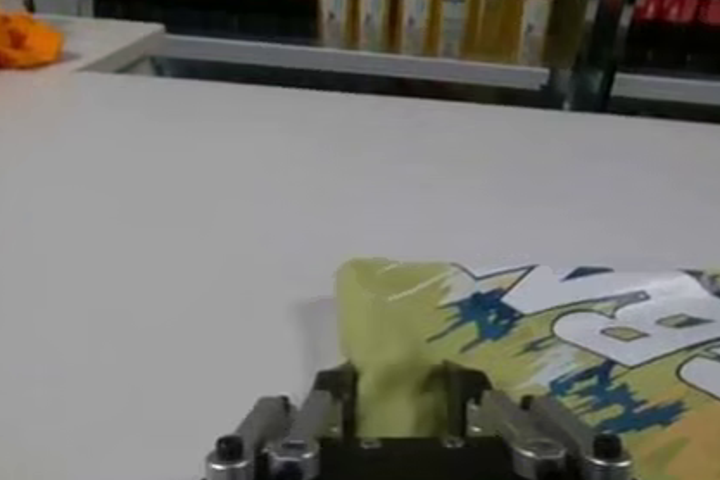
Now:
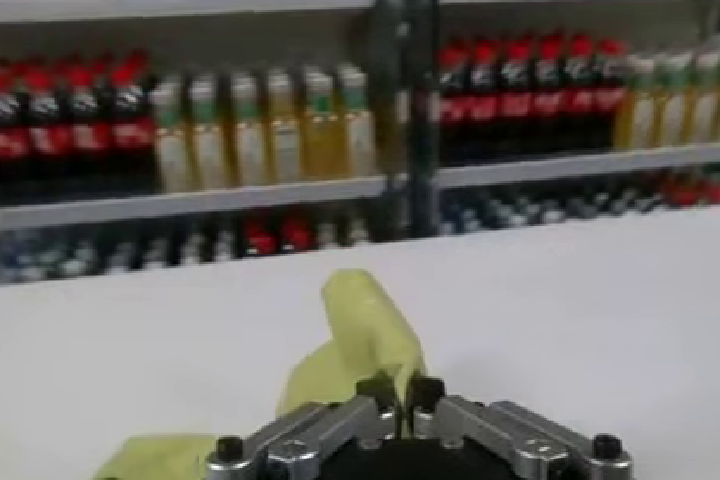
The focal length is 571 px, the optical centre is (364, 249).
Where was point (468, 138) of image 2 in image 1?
[655, 44]
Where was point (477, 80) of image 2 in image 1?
out of view
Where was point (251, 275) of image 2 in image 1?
[427, 113]
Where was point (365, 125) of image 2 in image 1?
[541, 7]
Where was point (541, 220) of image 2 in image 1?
hidden
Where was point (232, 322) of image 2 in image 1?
[411, 147]
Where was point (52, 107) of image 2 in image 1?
out of view
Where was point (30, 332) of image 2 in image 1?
[206, 119]
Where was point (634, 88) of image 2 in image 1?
out of view
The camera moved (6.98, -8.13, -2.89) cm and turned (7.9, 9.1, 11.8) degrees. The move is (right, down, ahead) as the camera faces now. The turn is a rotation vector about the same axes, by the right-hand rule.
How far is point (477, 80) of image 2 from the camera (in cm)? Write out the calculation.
Match in image 1: out of view, so can't triangulate
Estimated depth ≈ 113.3 cm
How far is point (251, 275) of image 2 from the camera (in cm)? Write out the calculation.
Match in image 1: (427, 113)
Lens distortion: small
Without the rotation = (427, 113) rotated by (-7.9, -9.1, -11.8) degrees = (316, 193)
Shift in y = 193 - 275 = -82 px
Pixels from centre = 193 - 249 = -56 px
Depth = (focal length · move down - pixels from centre · move ahead) / shift = (571 · (-8.13) - (-56) · (-2.89)) / (-82) = (-4642.23 - 161.84) / (-82) = -4804.07 / (-82) = 58.6 cm
